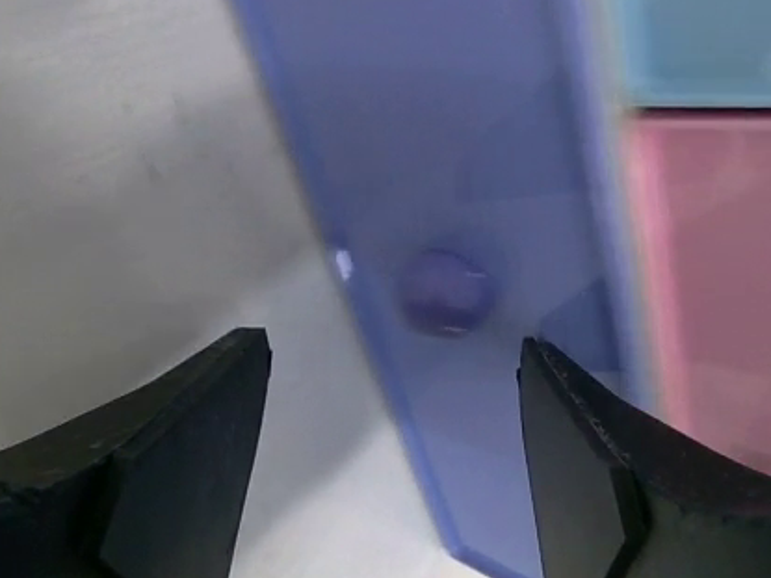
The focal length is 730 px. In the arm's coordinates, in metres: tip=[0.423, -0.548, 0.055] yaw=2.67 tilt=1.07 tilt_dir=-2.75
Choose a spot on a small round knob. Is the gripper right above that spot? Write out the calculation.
Small round knob: pixel (441, 289)
Going straight down, the gripper lands at: (293, 328)
Gap right in the picture: about 0.011 m
Gap up in the picture: about 0.011 m
Picture right, in the arm's axes = (cos(yaw), sin(yaw)) = (cos(2.67), sin(2.67)) = (-0.891, 0.454)
Picture up, in the arm's axes = (-sin(yaw), cos(yaw)) = (-0.454, -0.891)
Move = gap right * picture right + gap up * picture up = 0.011 * (-0.891, 0.454) + 0.011 * (-0.454, -0.891) = (-0.015, -0.005) m
Goal = tip + move = (0.423, -0.548) + (-0.015, -0.005) = (0.408, -0.553) m
Distance to move = sqrt((-0.015)^2 + (-0.005)^2) = 0.016 m
Lined up (within 0.02 m)? 0.016 < 0.02, so yes
